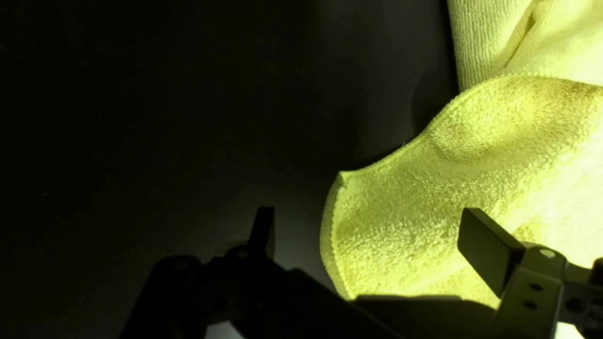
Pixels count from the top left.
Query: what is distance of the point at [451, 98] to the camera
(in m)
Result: 0.223 meters.
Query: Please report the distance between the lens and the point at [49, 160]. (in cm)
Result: 24.9 centimeters.
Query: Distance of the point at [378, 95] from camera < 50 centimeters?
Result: Yes.
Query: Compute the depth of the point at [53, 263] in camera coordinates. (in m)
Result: 0.262 meters.
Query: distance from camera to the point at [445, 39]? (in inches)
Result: 8.6 inches.
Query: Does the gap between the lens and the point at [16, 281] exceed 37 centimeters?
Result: No.
